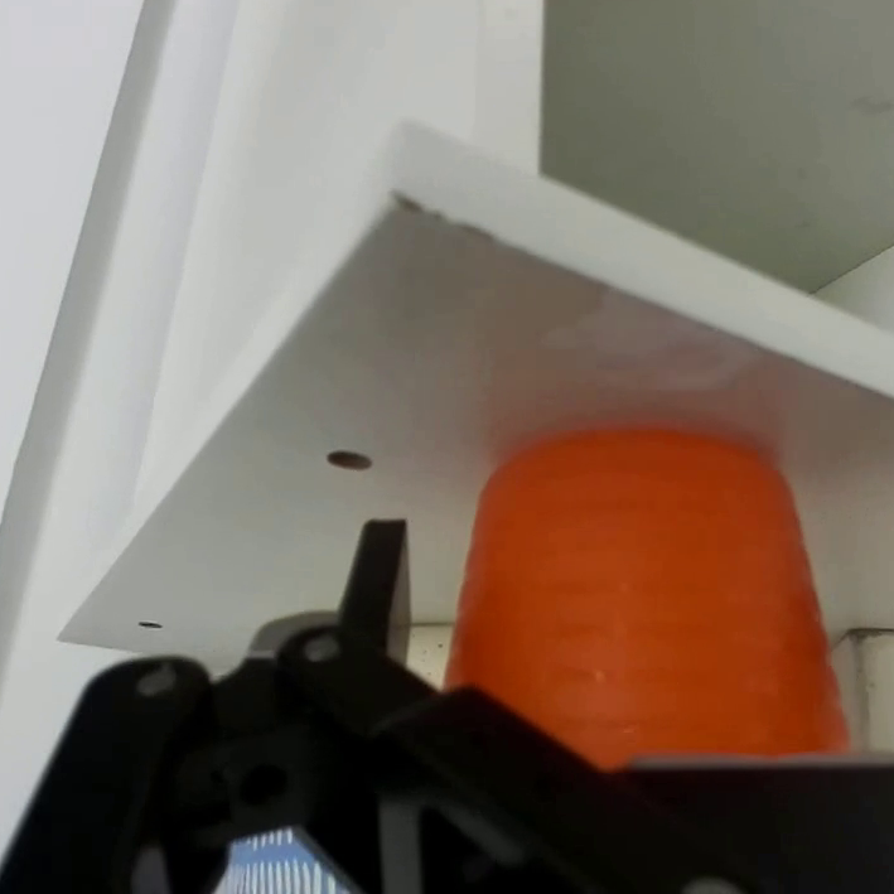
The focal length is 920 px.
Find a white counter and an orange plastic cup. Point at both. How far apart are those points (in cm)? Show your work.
White counter: pixel (424, 376), depth ≈ 14.1 cm
Orange plastic cup: pixel (639, 592), depth ≈ 14.0 cm
Difference across the image ≈ 4.6 cm
Depth difference = 14.1 - 14.0 = 0.1 cm
Total distance = √(difference across the image² + depth difference²) = √(4.6² + 0.1²) = 4.6 cm
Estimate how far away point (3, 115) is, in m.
0.441
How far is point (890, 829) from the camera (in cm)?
8.7
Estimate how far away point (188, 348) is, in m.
0.362
